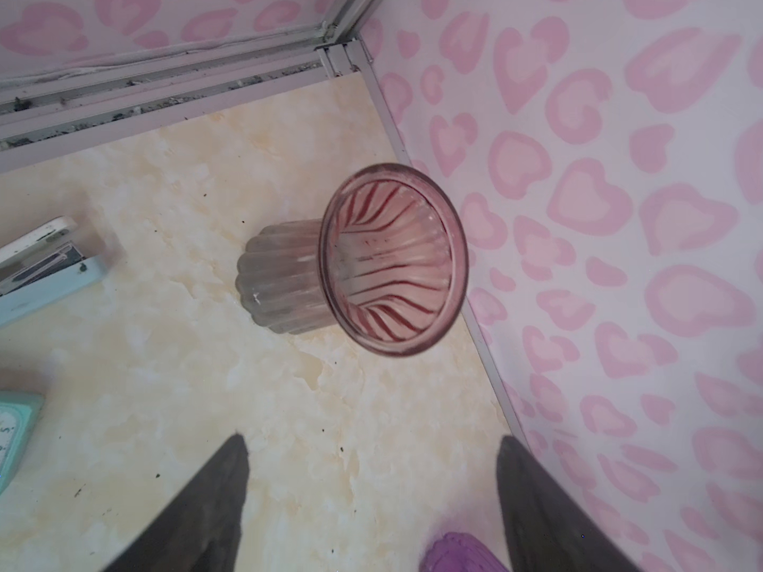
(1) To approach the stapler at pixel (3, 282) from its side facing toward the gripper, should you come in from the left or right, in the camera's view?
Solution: Right.
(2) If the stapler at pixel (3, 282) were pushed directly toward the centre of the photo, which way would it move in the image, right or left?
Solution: Right.
